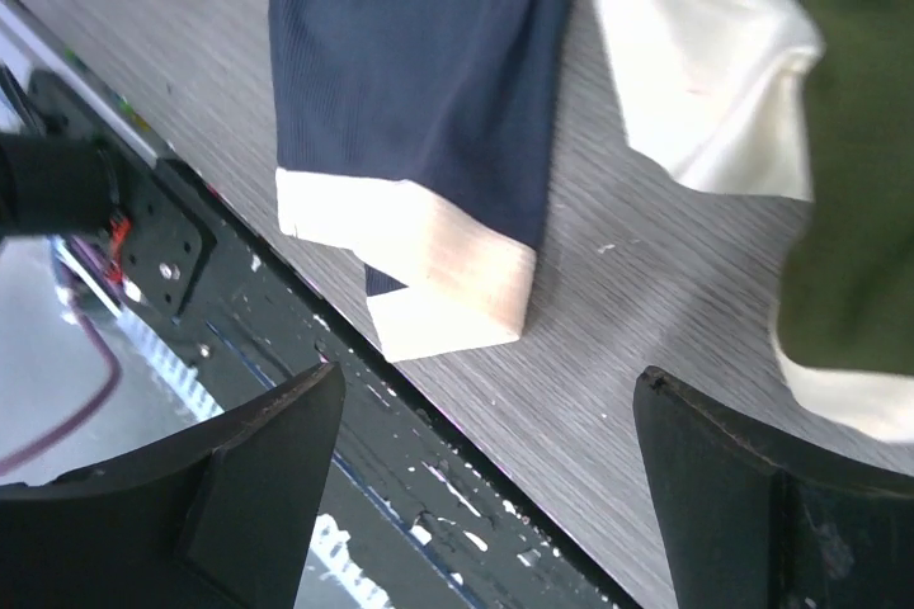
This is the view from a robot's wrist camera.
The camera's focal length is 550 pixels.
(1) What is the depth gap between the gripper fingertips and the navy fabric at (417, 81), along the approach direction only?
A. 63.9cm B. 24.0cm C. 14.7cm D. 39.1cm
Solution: C. 14.7cm
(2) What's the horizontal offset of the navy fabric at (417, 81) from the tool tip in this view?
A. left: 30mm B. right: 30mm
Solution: A. left: 30mm
